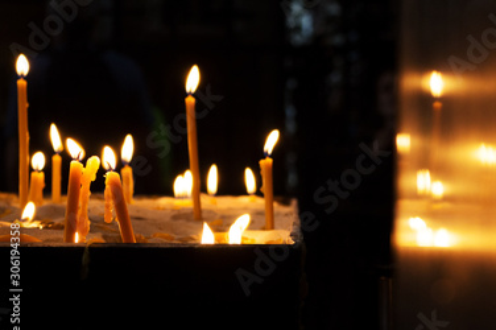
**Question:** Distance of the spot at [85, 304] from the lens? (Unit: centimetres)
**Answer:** 77.8 cm

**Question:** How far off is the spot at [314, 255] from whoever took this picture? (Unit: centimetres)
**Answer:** 101.5 cm

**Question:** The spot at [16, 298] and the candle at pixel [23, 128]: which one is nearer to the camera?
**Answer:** The spot at [16, 298]

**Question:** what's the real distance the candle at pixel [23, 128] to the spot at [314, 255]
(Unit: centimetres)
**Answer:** 31.5 cm

